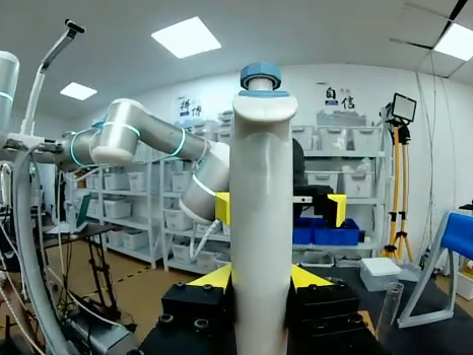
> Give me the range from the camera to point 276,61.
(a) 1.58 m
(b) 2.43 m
(b) 2.43 m
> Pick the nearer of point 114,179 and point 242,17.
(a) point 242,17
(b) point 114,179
(a) point 242,17
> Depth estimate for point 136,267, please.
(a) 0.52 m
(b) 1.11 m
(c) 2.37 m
(c) 2.37 m
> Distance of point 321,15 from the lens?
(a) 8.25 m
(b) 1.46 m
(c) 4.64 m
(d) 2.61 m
(b) 1.46 m
